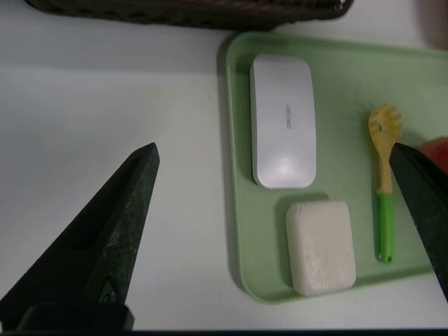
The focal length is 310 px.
To get to the spot where the green tray seen at [440, 85] is, the soap block seen at [318, 228] should go, by the camera's axes, 7.2 inches to the right, 6.3 inches up and 4.2 inches forward.
With the smooth white case seen at [280, 74] as the reference, the green tray seen at [440, 85] lies to the right in the picture.
The soap block seen at [318, 228] is the target; the vertical direction the smooth white case seen at [280, 74] needs to travel in the image is down.
